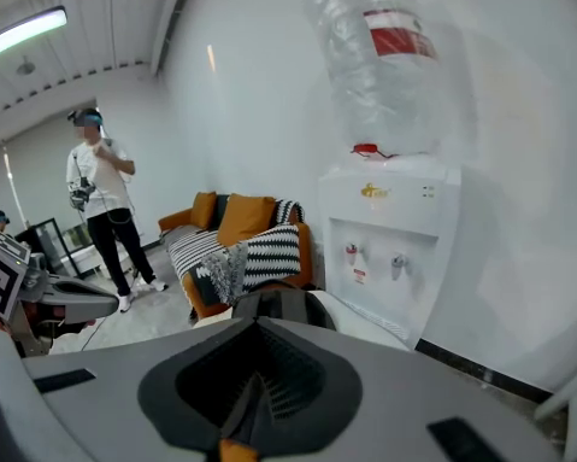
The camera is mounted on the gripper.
Please compare the backpack at (281, 306) and the spot at (187, 267) and say which is nearer to the camera.
=> the backpack at (281, 306)
depth of the spot at (235, 265)
=> 68.4 cm
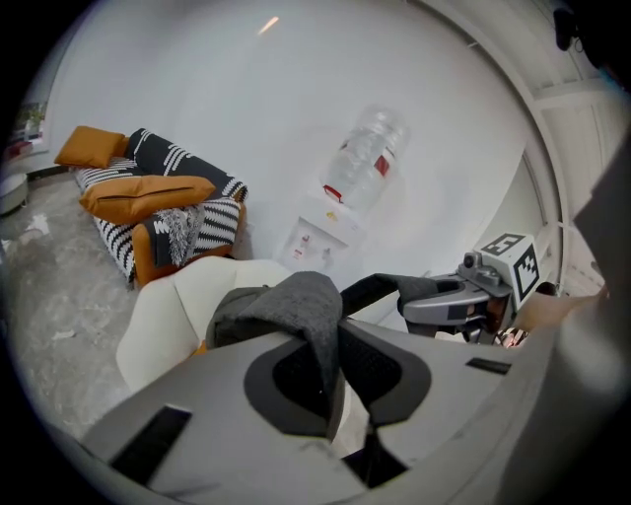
Please compare the spot at (395, 235) and the spot at (220, 286) and say which is nearer to the camera.
=> the spot at (220, 286)
depth of the spot at (200, 218)
=> 49.3 cm
